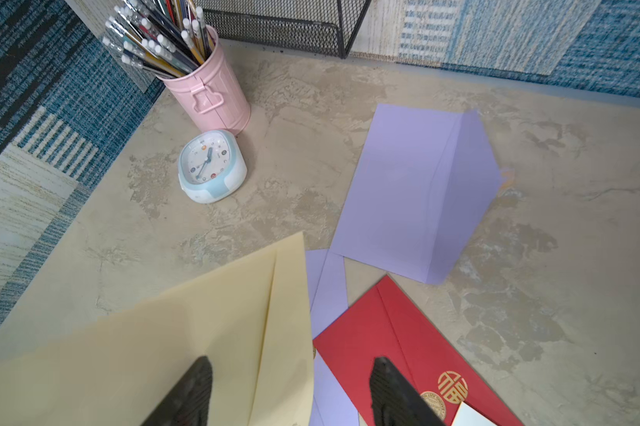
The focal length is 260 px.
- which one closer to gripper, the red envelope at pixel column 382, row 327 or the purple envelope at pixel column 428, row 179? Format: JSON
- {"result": "red envelope"}
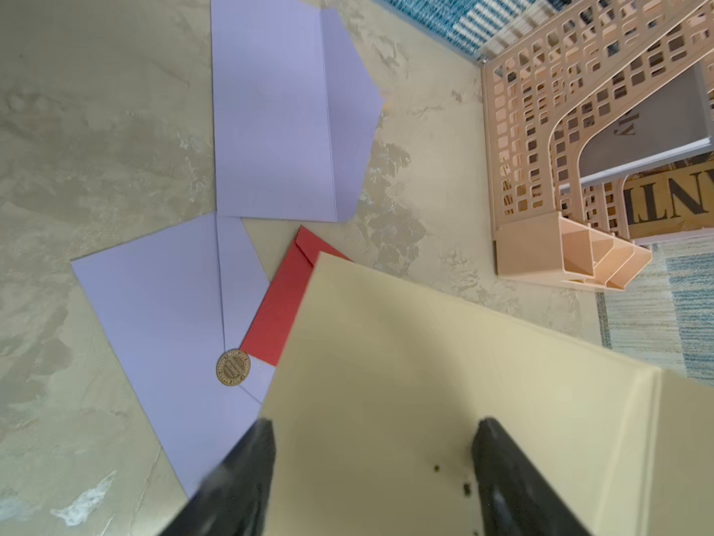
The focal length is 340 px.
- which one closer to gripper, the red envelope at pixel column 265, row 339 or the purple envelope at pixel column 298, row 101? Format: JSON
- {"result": "red envelope"}
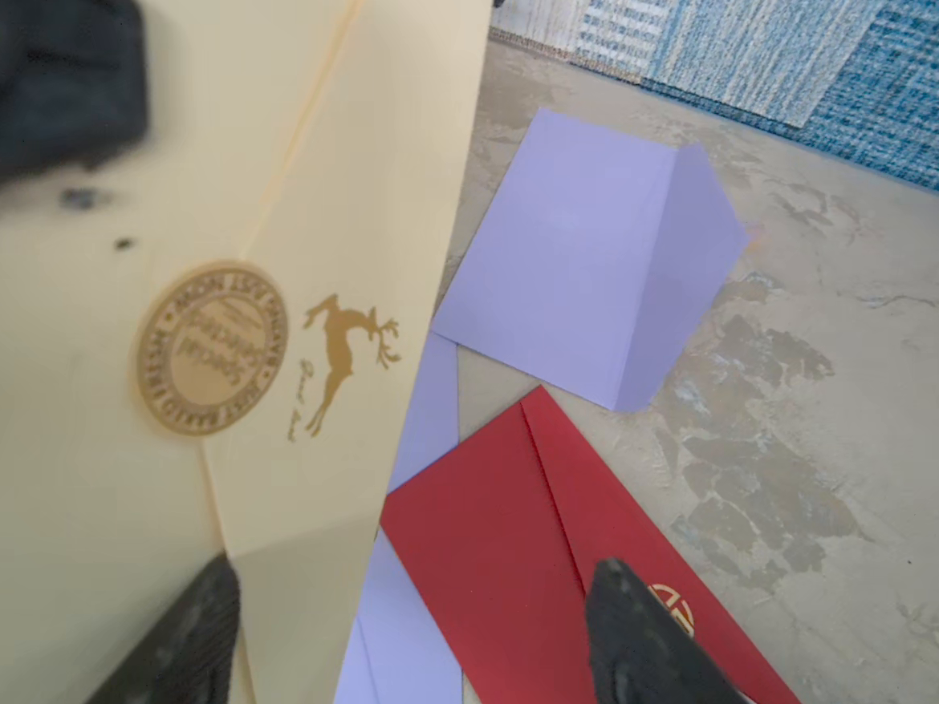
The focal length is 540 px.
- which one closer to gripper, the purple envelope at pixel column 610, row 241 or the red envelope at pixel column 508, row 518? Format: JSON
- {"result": "red envelope"}
